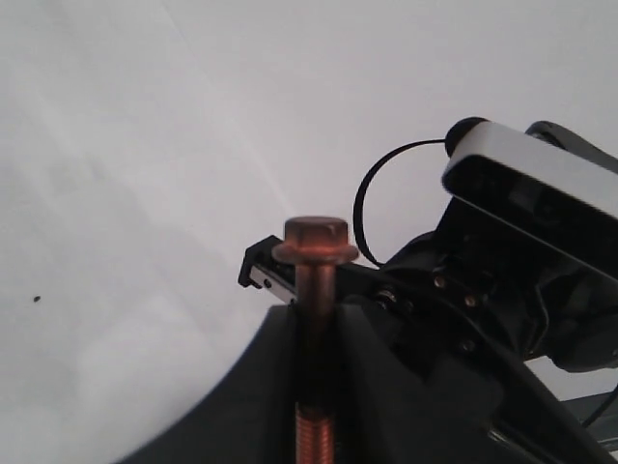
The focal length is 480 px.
what's the real distance pixel (245, 291) to pixel (246, 307)
Answer: 0.8 inches.
What distance separates pixel (567, 34) from the camera?
Answer: 24.5 inches.
Say the depth of pixel (246, 307).
Answer: 19.5 inches.
Out of pixel (411, 172) and pixel (295, 373), which is closer in?
Answer: Pixel (295, 373).
Could you estimate how much farther pixel (421, 130) is from the camera than pixel (244, 246)?
Answer: 5.2 inches.
How far off is pixel (245, 291) from whoever took this picture?
Answer: 20.0 inches.
I want to know how far pixel (421, 130) is from pixel (295, 373).
Answer: 24.5 inches.
